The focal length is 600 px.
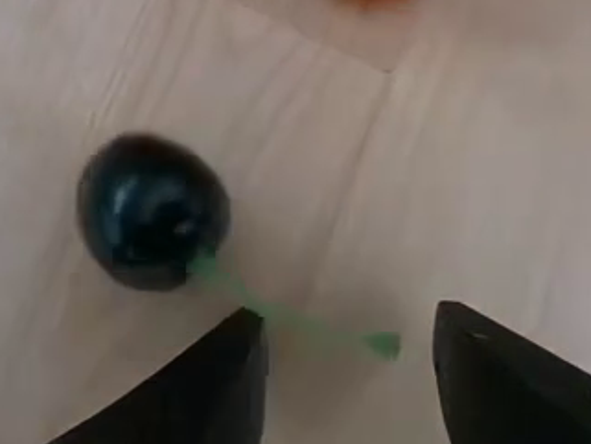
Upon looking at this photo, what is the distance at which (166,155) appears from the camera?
0.096 metres

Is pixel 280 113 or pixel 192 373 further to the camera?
pixel 280 113

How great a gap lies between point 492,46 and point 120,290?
85mm

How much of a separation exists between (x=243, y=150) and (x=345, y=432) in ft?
0.178

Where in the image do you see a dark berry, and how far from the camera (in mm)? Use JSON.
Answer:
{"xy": [153, 212], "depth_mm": 93}

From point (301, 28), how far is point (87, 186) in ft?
0.158

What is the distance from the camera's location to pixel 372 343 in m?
0.111

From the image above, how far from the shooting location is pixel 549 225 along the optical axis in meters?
0.120

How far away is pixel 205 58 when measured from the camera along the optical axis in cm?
10.6

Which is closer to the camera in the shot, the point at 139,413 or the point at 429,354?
the point at 139,413

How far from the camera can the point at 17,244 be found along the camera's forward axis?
9.7 centimetres

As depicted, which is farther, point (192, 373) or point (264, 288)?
point (264, 288)

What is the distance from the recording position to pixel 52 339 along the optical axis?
0.321ft

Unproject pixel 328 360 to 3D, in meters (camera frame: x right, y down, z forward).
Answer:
(0.006, 0.025, 0.108)

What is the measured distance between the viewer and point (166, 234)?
0.309 feet

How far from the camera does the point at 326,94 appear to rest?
0.364ft

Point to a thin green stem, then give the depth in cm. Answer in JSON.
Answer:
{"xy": [312, 328], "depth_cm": 10.8}

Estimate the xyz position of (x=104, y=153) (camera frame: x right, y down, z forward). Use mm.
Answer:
(-32, -11, 97)
